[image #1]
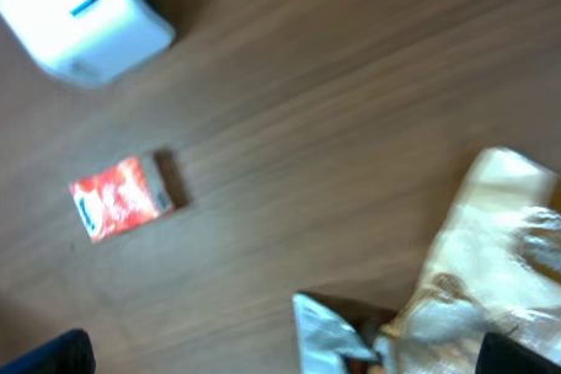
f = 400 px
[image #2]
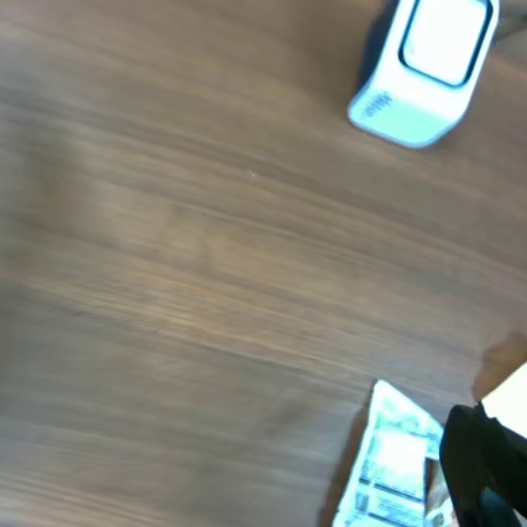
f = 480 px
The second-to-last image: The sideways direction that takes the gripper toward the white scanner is left.
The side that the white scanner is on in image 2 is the right.
